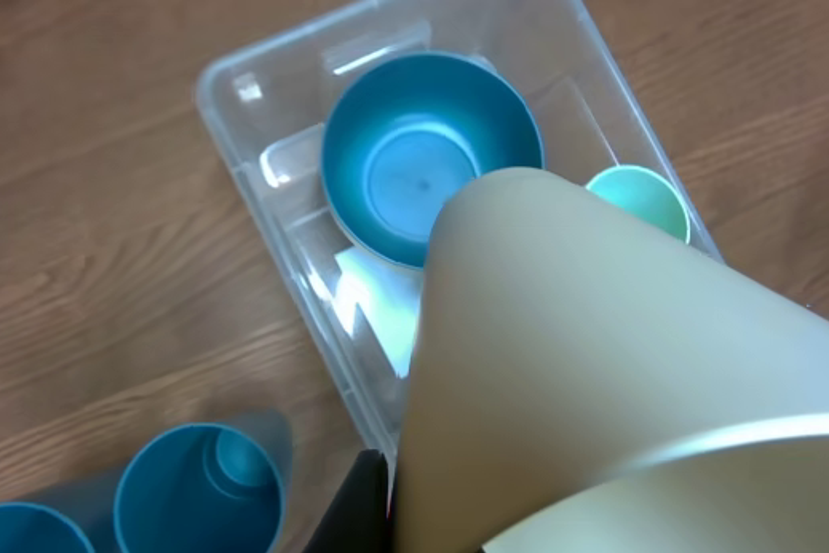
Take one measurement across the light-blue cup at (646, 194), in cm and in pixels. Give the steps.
True size ≈ 6.6 cm
Opposite edges: (603, 171), (688, 217)
Apparent size = √((688 − 603)² + (217 − 171)²) = 97 px
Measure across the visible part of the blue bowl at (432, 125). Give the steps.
True size ≈ 16.8 cm
Opposite edges: (336, 217), (502, 80)
Apparent size = √((502 − 336)² + (217 − 80)²) = 215 px
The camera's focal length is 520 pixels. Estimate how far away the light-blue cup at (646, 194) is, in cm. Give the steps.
Distance from the camera = focal length × true size / apparent size = 520 × 6.6 / 97 = 35.4 cm
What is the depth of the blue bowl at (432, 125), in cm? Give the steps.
Distance from the camera = focal length × true size / apparent size = 520 × 16.8 / 215 = 40.6 cm
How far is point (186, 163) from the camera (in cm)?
46.8
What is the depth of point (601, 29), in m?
0.521
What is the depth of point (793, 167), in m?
0.524
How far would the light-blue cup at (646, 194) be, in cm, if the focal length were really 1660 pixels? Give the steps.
Distance from the camera = focal length × true size / apparent size = 1660 × 6.6 / 97 = 112.9 cm
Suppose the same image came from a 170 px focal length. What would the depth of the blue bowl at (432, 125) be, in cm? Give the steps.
Distance from the camera = focal length × true size / apparent size = 170 × 16.8 / 215 = 13.3 cm
